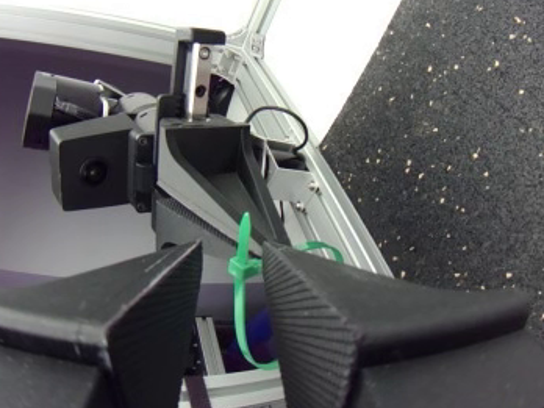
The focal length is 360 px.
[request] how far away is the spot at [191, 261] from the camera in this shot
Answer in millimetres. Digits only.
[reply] 97
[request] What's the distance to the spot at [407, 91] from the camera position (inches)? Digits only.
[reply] 14.7
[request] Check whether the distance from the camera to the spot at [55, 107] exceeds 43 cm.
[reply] No
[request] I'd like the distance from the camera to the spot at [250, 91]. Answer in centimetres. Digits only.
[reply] 67.8
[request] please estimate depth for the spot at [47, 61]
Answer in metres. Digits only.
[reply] 2.118
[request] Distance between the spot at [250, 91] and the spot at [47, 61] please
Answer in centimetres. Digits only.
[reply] 232.3
